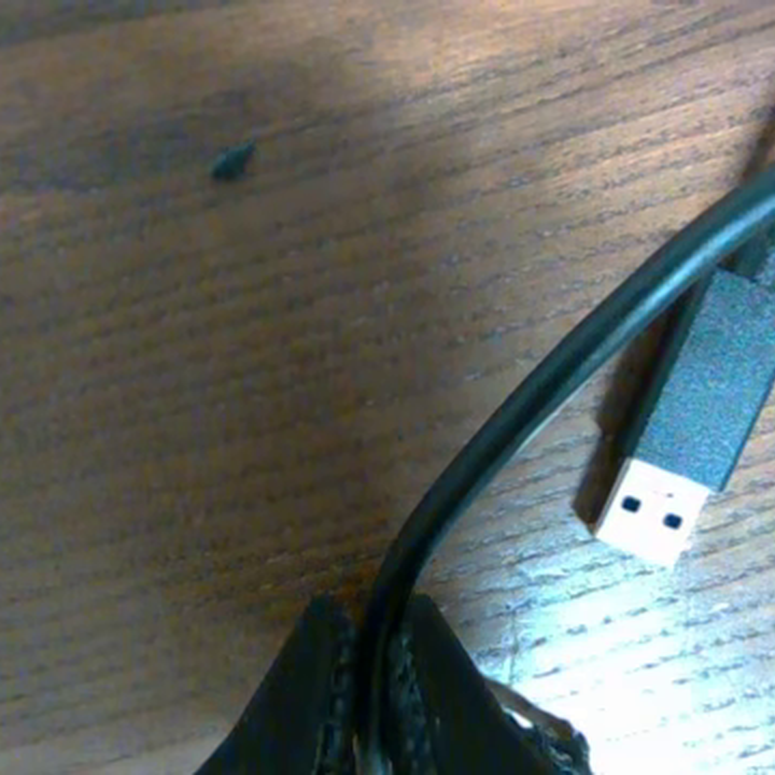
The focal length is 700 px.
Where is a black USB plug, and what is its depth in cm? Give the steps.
Pixel: (735, 326)
Endpoints: (629, 552), (755, 283)
Size in pixels = sqrt((755 - 629)^2 + (552 - 283)^2) = 297 px
Physical size ≈ 3.9 cm
Depth = focal length * physical size / size in pixels = 700 * 3.9 / 297 = 9.2 cm
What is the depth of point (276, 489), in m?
0.097
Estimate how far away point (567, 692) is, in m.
0.101
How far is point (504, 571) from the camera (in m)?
0.099
